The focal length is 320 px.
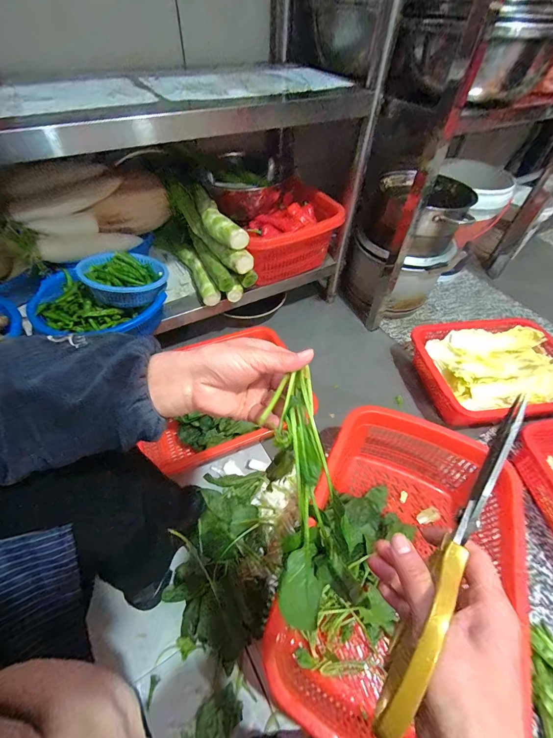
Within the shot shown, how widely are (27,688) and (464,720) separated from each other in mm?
359

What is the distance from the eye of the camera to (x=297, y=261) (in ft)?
3.155

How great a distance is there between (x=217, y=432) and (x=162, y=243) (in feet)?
2.232

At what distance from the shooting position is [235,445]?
2.311 feet

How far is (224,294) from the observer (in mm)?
899

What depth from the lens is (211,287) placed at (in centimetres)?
87.6

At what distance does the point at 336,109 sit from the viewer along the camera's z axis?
2.435ft

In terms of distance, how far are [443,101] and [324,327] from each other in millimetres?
647

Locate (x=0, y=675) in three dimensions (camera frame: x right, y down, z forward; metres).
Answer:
(-0.242, 0.269, 0.277)

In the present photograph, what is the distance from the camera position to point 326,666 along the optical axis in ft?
1.828

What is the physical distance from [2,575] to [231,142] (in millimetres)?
1154

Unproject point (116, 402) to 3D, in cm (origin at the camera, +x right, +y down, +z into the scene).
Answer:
(-12.8, 2.7, 25.2)

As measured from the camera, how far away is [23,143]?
1.632ft

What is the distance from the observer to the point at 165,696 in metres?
0.533

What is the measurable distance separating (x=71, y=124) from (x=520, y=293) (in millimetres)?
1756

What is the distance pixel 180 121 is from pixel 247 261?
314 mm

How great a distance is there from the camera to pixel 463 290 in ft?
4.216

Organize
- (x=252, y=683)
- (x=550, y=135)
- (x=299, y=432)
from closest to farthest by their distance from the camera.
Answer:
1. (x=299, y=432)
2. (x=252, y=683)
3. (x=550, y=135)

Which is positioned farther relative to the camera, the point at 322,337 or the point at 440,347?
the point at 322,337

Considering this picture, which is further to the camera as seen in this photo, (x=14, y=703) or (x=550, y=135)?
(x=550, y=135)

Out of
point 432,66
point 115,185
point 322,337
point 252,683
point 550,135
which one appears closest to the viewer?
point 252,683

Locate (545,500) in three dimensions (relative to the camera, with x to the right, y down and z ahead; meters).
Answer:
(0.631, 0.308, 0.738)

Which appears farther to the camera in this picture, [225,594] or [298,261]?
[298,261]
